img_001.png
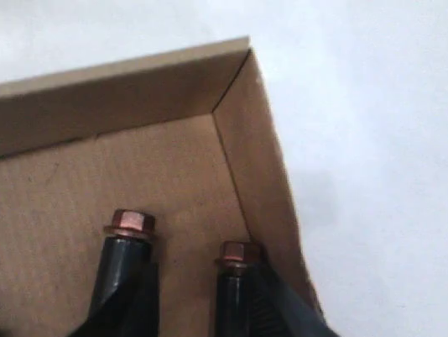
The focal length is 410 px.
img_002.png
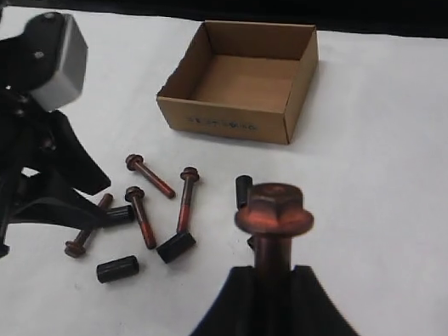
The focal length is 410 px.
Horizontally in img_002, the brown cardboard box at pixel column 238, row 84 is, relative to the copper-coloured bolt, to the right.
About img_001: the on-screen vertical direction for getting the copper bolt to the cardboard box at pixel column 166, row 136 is up
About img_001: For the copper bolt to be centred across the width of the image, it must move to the right.
